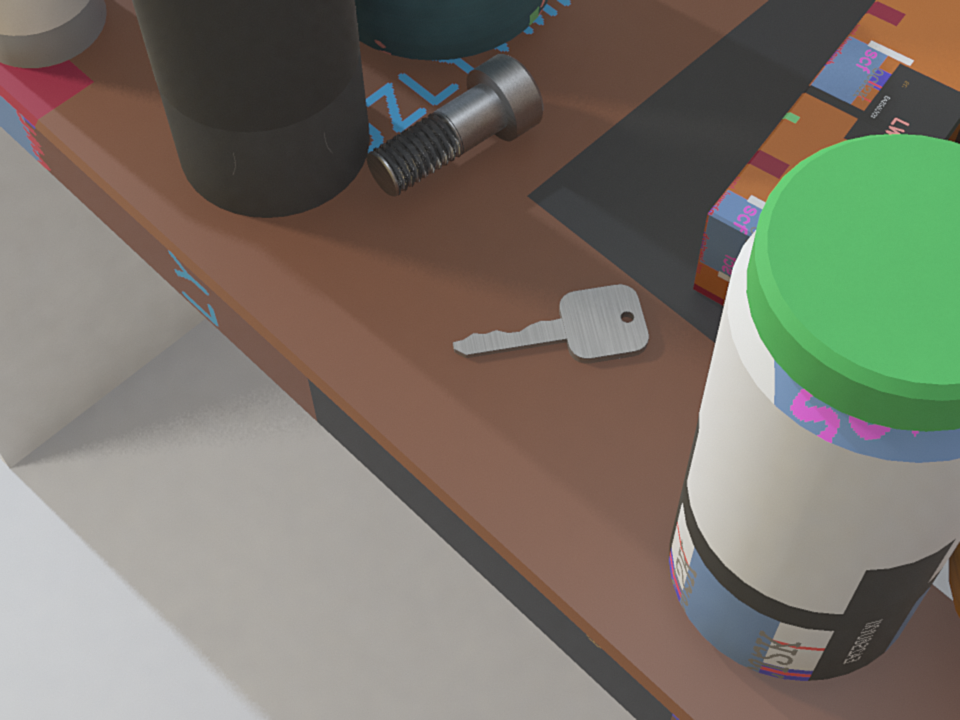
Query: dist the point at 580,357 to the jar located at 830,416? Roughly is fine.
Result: 16 centimeters.
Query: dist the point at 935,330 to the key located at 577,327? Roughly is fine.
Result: 17 centimeters.
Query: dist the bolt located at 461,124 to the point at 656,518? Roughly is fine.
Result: 13 centimeters.
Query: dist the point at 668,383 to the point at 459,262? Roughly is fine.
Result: 7 centimeters.
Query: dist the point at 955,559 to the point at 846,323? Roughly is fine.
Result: 12 centimeters.
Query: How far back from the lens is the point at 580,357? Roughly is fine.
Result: 42 centimeters.
